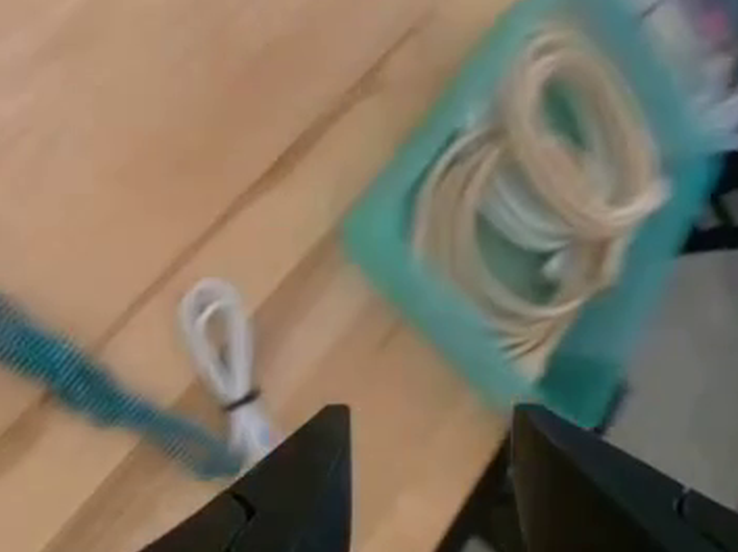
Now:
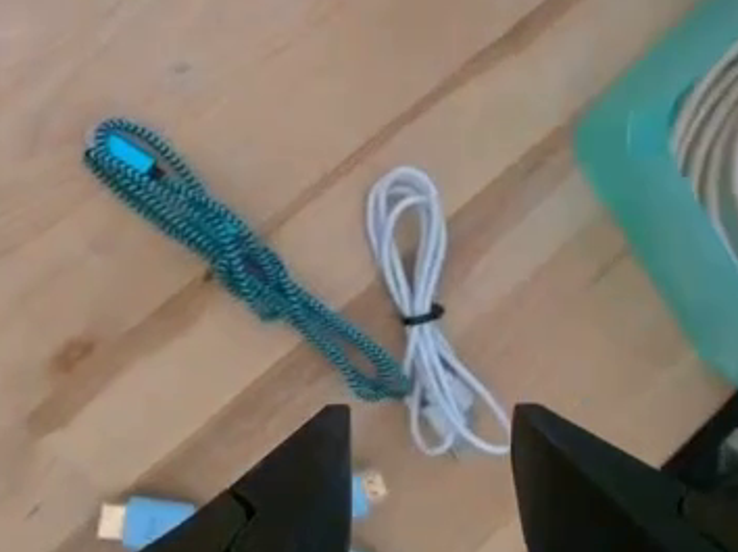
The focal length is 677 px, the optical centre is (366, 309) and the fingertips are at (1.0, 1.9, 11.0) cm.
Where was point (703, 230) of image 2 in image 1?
[453, 296]
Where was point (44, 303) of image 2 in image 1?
out of view
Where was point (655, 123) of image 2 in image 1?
[391, 222]
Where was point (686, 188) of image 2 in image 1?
[434, 266]
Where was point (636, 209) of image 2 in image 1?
[398, 287]
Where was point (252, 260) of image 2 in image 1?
[83, 378]
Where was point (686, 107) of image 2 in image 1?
[419, 206]
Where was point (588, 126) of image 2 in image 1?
[349, 229]
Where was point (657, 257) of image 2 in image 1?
[427, 322]
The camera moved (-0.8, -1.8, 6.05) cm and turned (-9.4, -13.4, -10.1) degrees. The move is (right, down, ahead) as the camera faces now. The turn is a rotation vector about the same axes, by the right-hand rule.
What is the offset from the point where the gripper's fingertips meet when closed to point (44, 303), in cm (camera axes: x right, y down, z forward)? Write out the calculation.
Same point in image 1: out of view, so can't triangulate
Depth ≈ 24.2 cm
Right of the camera = (x - centre x) · depth / focal length = (44 - 366) · 24.2 / 677 = -11.5 cm
Down from the camera = (y - centre y) · depth / focal length = (303 - 309) · 24.2 / 677 = -0.2 cm
Offset = (right, down, depth) - fingertips = (-11.5, -0.2, 24.2) - (1.0, 1.9, 11.0) = (-12.5, -2.1, 13.2) cm
Would the fingertips close on that exact spot? no
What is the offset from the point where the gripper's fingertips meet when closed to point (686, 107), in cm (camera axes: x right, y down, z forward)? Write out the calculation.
Same point in image 1: (419, 206)
Lens distortion: small
With the camera's turn undone = (419, 206) rotated by (9.4, 13.4, 10.1) degrees = (619, 107)
Parallax in x = 619 - 686 = -67 px
Pixels from centre = 619 - 366 = 253 px
Depth = (focal length · move right - pixels from centre · move ahead) / parallax = (677 · (-0.8) - 253 · 6.05) / (-67) = (-541.6 - 1530.65) / (-67) = -2072.25 / (-67) = 30.9 cm
Right of the camera ≈ 14.8 cm
Down from the camera ≈ -9.3 cm
Offset = (right, down, depth) - fingertips = (14.8, -9.3, 30.9) - (1.0, 1.9, 11.0) = (13.8, -11.2, 19.9) cm
Would the fingertips close on that exact spot? no
